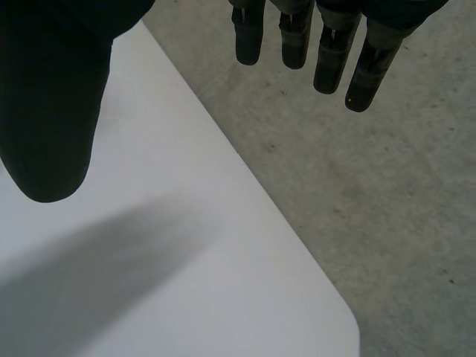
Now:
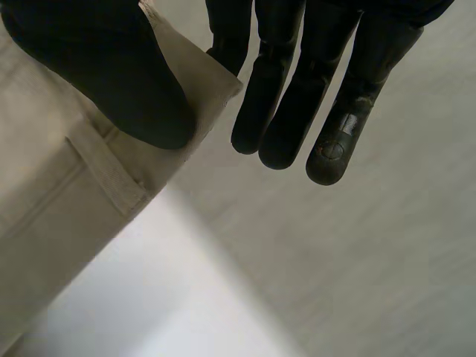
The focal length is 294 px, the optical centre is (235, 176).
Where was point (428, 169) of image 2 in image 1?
out of view
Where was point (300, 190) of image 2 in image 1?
[341, 136]
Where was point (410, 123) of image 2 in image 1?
[470, 66]
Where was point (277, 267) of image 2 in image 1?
[313, 210]
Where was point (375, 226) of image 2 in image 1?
[415, 174]
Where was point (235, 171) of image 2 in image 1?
[276, 115]
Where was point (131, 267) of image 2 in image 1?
[183, 196]
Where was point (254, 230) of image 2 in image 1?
[292, 174]
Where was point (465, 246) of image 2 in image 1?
out of view
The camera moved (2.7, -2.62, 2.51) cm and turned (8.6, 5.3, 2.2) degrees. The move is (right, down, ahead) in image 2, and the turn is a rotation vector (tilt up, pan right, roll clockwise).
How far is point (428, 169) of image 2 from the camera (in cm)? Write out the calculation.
Same point in image 1: out of view, so can't triangulate
Estimated depth ~ 52.6 cm
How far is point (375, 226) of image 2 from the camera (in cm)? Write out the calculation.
Same point in image 1: (415, 174)
Lens distortion: small
With the camera's turn undone = (415, 174) rotated by (-8.6, -5.3, -2.2) degrees = (381, 211)
Disparity in y = 211 - 226 = -15 px
Pixels from centre = 211 - 176 = 35 px
Depth = (focal length * move down - pixels from centre * move ahead) / disparity = (294 * (-2.62) - 35 * 2.51) / (-15) = (-770.28 - 87.85) / (-15) = -858.13 / (-15) = 57.2 cm
